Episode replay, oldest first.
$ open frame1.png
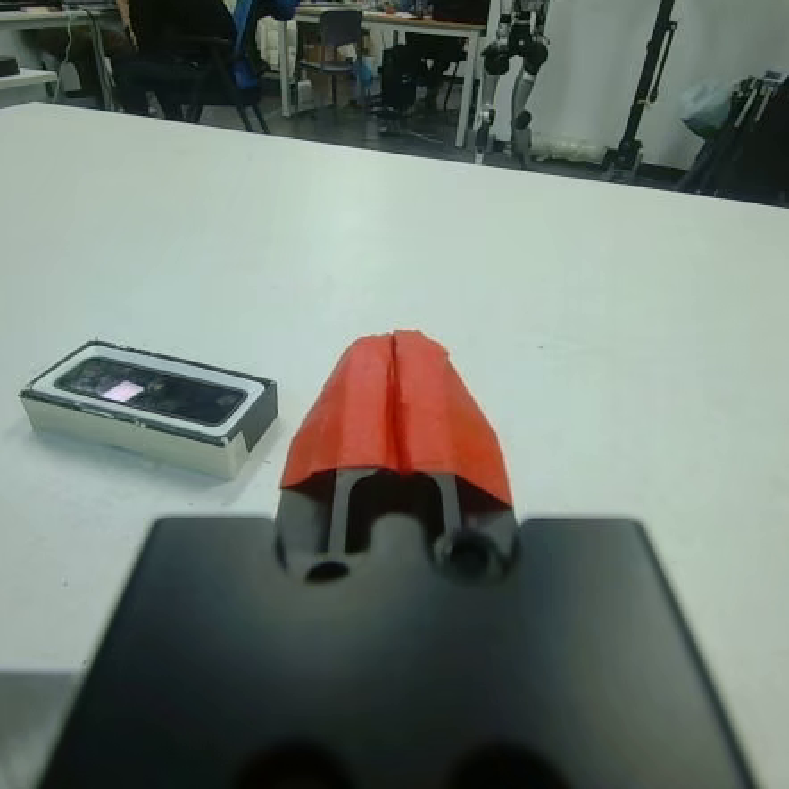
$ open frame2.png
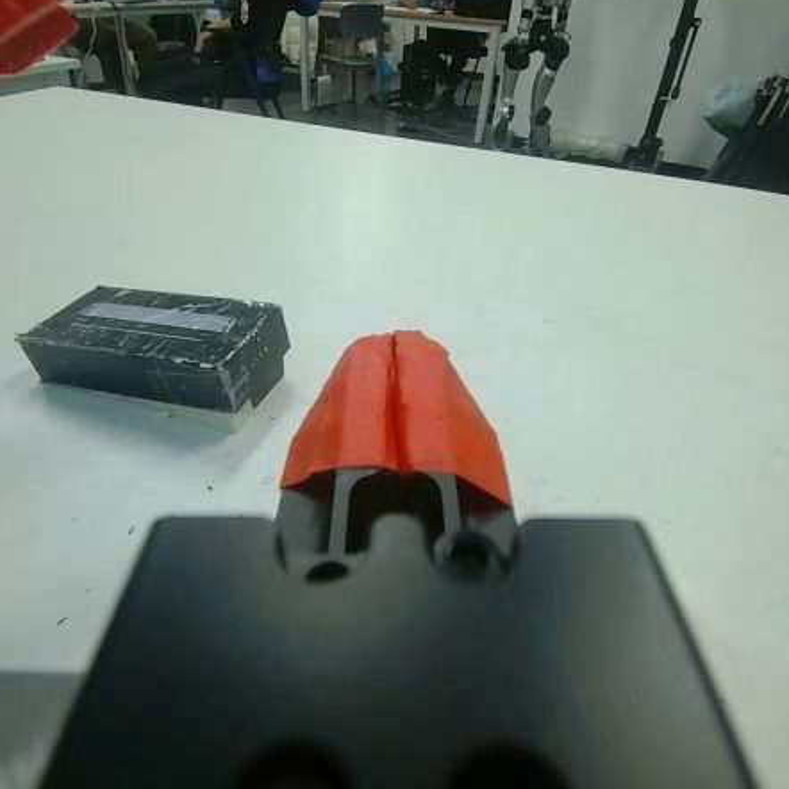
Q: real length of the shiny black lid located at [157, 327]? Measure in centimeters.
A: 12.0 cm
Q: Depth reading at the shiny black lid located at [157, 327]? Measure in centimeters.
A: 25.2 cm
